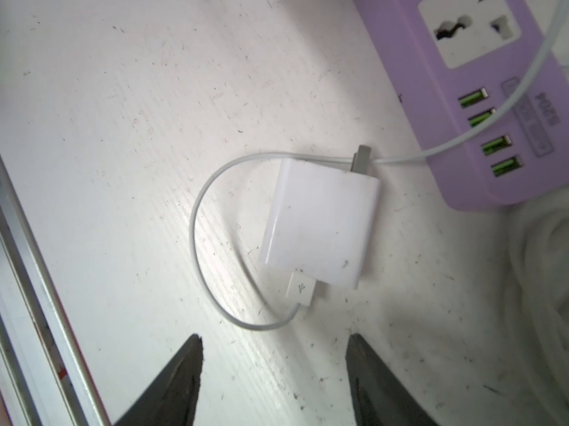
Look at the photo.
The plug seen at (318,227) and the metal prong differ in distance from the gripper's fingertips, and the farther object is the metal prong.
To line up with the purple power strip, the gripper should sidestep right.
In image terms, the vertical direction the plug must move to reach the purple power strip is up.
